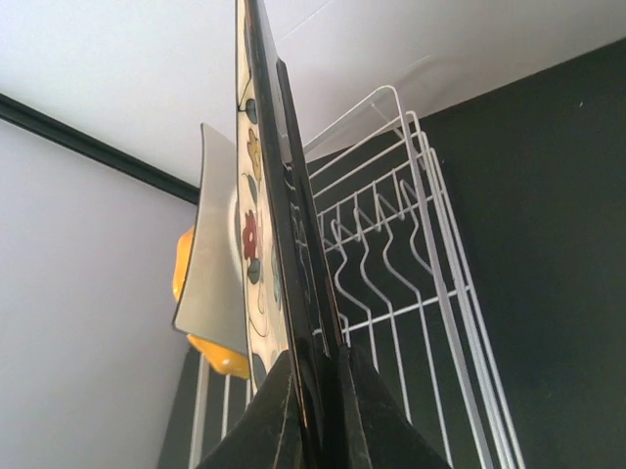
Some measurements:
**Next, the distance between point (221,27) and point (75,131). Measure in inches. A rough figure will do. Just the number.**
16

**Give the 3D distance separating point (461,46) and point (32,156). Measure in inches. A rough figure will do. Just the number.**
27

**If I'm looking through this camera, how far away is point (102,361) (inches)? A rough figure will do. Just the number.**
26

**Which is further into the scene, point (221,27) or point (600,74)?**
point (221,27)

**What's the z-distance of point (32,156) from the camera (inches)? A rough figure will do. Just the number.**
25

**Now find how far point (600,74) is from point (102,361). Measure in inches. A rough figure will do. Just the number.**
31

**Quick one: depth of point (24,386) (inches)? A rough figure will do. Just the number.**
23

